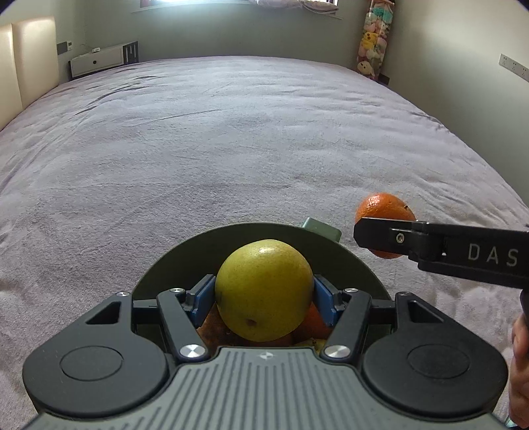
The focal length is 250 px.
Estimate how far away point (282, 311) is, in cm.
12.0
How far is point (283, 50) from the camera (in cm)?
180.5
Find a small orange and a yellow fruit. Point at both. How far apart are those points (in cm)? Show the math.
Small orange: at (381, 205), depth ≈ 14.6 cm
Yellow fruit: at (265, 282), depth ≈ 12.0 cm
Offset in the image plane ≈ 8.4 cm
Depth offset = 14.6 - 12.0 = 2.6 cm
Distance = √(offset in the image plane² + depth offset²) = √(8.4² + 2.6²) = 8.8 cm
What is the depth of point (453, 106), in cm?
130.1
